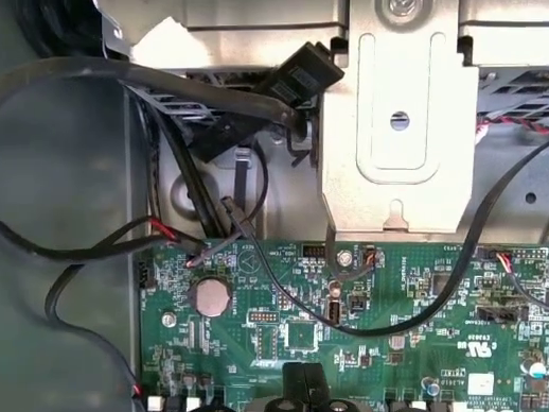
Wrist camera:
> If depth keying removed only the more distant of the round coin battery seen at (x=211, y=296) and the metal bracket, would the metal bracket stay in the picture?
yes
> If this photo were rotated 90 degrees clockwise, would the round coin battery seen at (x=211, y=296) end up below or above the metal bracket?
above
> Suppose someone pokes the metal bracket so it slides left in the picture; does it go toward the centre or away from the centre of the frame?
toward the centre
> Was the camera aimed too far left to have the motherboard seen at (x=379, y=366) centred?
yes
> If a lamp at the camera lit two equally pale objects, which would get more light, the metal bracket or the round coin battery seen at (x=211, y=296)?
the metal bracket
